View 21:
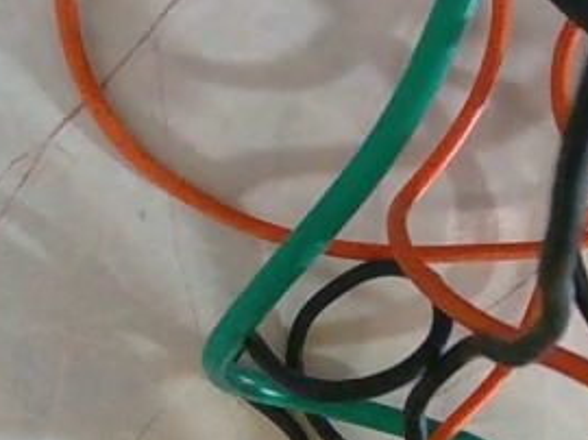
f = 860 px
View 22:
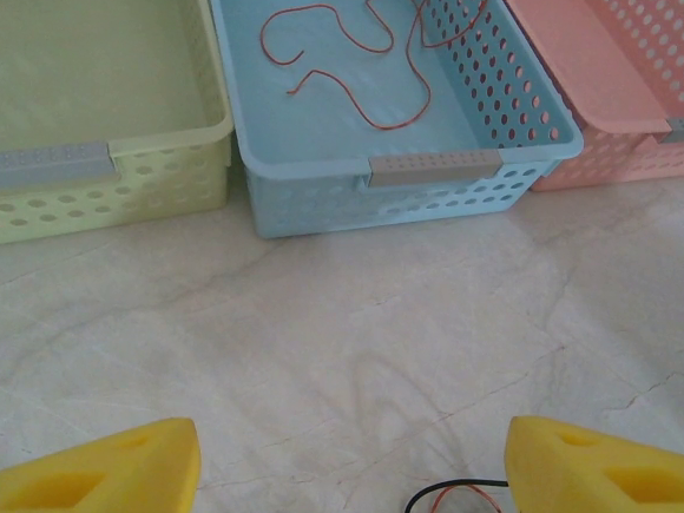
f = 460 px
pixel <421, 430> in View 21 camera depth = 87 mm
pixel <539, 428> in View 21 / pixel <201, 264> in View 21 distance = 47 mm
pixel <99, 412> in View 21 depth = 97 mm
